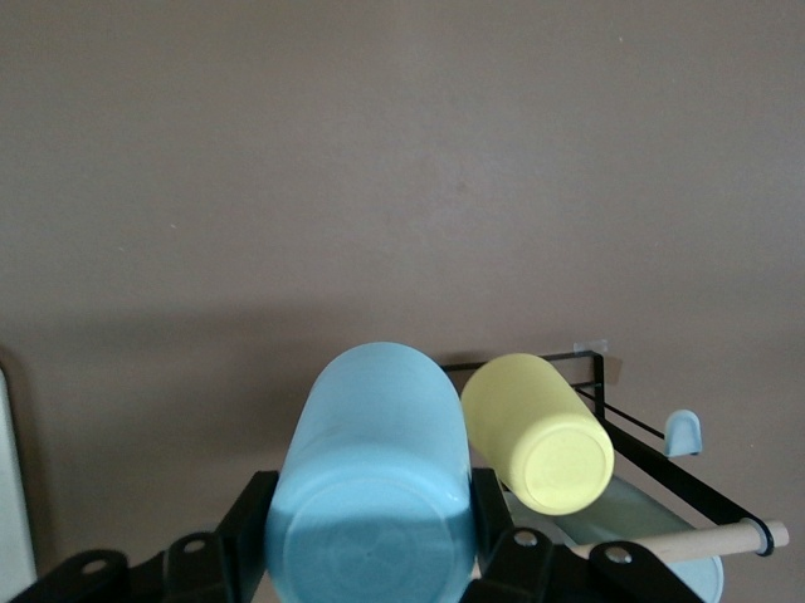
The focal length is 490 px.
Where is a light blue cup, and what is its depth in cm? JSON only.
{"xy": [370, 520], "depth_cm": 12.2}
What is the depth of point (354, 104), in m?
0.37
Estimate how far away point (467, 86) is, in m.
0.38
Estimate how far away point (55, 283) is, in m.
0.35
